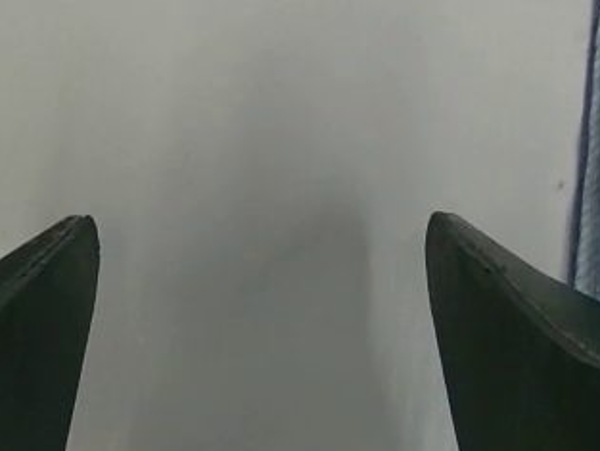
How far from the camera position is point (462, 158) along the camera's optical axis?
18.8 cm

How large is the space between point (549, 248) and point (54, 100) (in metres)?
0.129

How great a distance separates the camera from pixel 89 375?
17.8 centimetres

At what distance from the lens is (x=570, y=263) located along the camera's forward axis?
183 mm

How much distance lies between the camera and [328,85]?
0.627ft

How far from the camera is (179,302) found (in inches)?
7.12

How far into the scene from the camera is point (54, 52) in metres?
0.193

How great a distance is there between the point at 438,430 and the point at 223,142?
84mm

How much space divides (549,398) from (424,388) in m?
0.090

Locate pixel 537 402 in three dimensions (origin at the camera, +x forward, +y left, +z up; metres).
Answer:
(0.093, -0.028, -0.021)

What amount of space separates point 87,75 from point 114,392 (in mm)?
80

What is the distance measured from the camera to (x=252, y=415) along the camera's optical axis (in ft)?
0.579

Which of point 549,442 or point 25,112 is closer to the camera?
point 549,442

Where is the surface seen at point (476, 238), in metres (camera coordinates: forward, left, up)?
(0.130, -0.030, -0.002)

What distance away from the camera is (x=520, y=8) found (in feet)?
0.640

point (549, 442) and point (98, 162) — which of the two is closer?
point (549, 442)

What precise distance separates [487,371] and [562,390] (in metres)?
0.028

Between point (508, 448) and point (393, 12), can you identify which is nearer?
point (508, 448)

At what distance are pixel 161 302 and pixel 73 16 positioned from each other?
81 mm

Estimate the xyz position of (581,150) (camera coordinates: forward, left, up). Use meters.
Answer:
(0.188, -0.069, 0.019)

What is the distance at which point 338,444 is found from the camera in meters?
0.175
